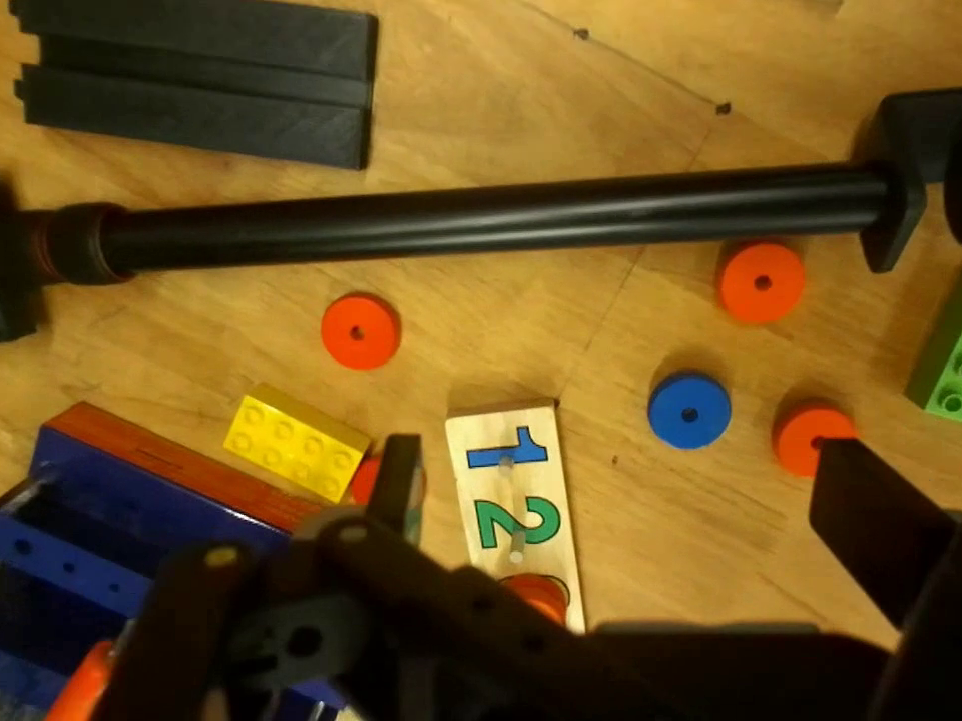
Operator: To drag the yellow brick located at (286, 437) away from the blue disc, should I pull it leftward in the picture?
Robot: yes
Operator: To centre the blue disc in the photo, should the camera be panned right or left?
Robot: right
